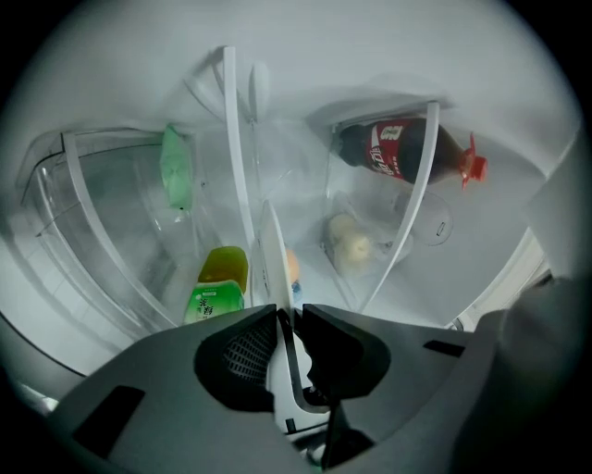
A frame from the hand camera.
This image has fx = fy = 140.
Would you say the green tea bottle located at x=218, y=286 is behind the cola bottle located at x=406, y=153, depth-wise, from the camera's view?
yes

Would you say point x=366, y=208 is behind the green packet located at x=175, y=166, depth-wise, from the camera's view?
yes

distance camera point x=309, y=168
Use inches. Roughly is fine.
14 in or so.

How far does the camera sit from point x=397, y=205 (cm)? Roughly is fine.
Close to 37 cm.

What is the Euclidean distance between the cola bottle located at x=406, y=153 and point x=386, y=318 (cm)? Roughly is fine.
That's roughly 35 cm.

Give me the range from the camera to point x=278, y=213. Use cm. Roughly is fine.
It's about 42 cm away.

